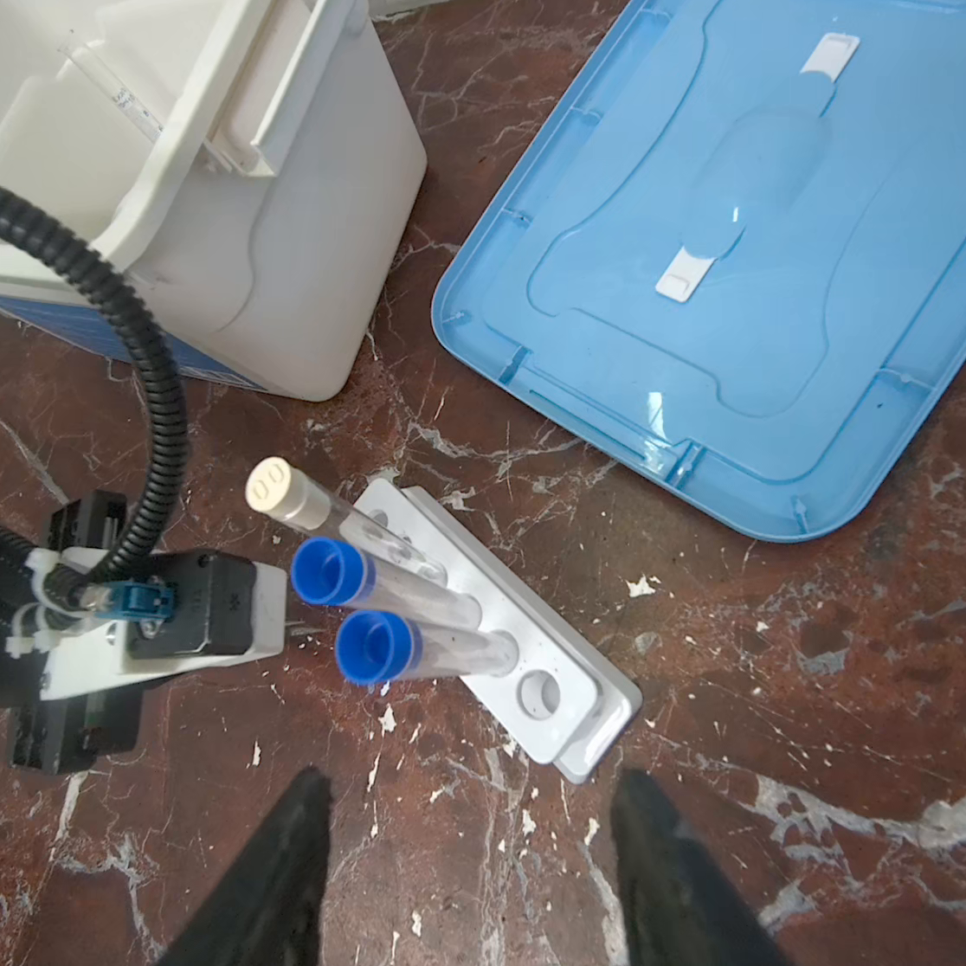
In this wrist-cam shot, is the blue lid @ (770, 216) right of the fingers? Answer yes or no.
Yes
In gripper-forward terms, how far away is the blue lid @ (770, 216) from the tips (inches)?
Approx. 10.1 inches.
